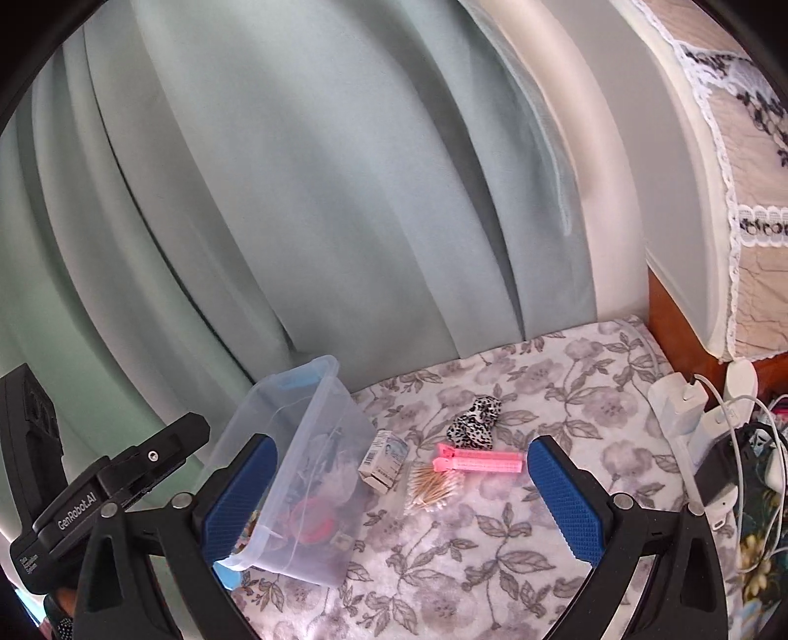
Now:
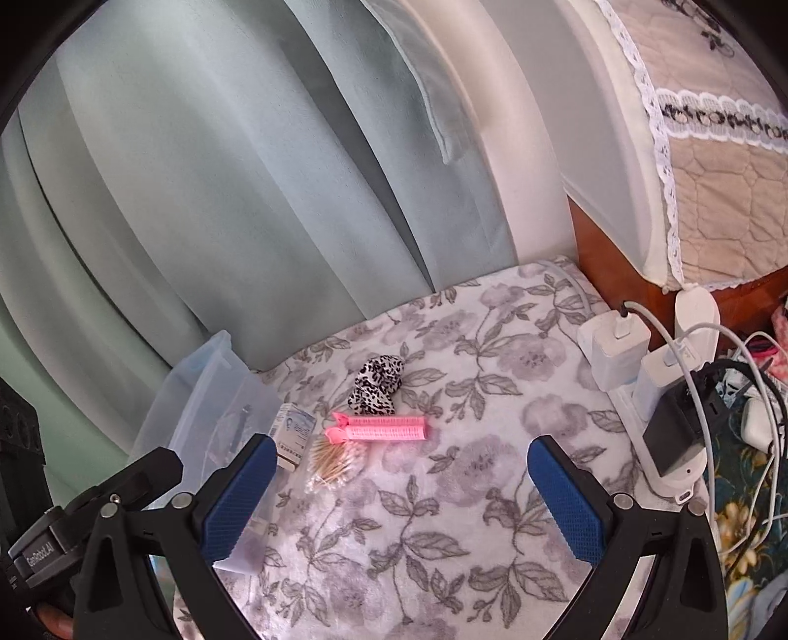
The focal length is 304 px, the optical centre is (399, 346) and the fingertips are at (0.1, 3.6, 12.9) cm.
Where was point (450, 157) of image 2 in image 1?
[569, 232]
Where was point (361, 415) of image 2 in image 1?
[463, 448]
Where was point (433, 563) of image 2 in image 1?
[524, 576]
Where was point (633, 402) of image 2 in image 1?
[688, 449]
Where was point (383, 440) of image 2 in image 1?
[483, 471]
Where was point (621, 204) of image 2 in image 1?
[697, 290]
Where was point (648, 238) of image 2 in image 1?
[714, 321]
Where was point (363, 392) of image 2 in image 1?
[468, 427]
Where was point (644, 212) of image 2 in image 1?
[714, 301]
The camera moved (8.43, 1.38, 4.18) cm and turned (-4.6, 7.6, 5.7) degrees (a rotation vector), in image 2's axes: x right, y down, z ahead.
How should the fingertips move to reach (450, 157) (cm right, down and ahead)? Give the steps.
Same point in image 1: (569, 232)
Lens distortion: too large to triangulate
Depth ≈ 23.9 cm
Right of the camera ≈ 4.7 cm
Down from the camera ≈ -17.5 cm
From the fingertips = (right, down, depth) - fingertips = (4.7, -17.5, 23.9) - (0.1, 3.6, 12.9) = (4.6, -21.1, 11.0) cm
If I closed now, would that point be between the fingertips? no
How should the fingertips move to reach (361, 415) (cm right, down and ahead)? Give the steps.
Same point in image 1: (463, 448)
Lens distortion: too large to triangulate
Depth ≈ 32.1 cm
Right of the camera ≈ -4.0 cm
Down from the camera ≈ 7.5 cm
From the fingertips = (right, down, depth) - fingertips = (-4.0, 7.5, 32.1) - (0.1, 3.6, 12.9) = (-4.1, 3.9, 19.2) cm
If I closed now, would that point be between the fingertips? no
